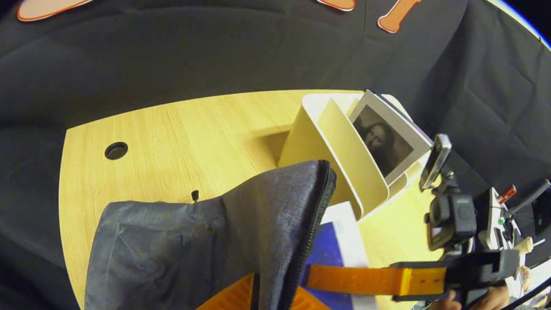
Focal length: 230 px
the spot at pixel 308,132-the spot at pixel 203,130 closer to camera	spot at pixel 308,132
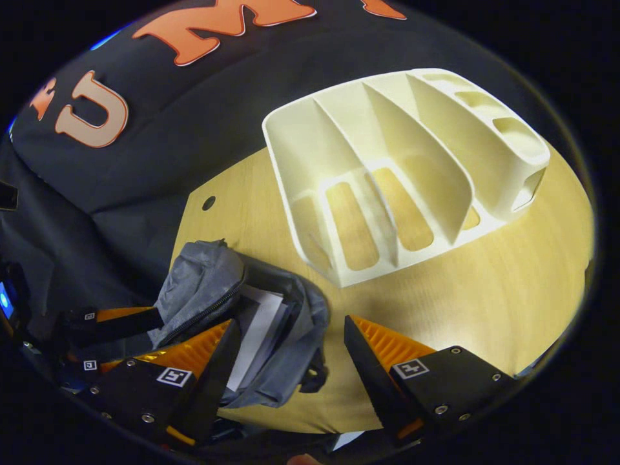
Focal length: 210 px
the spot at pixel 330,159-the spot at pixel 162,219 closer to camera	spot at pixel 330,159
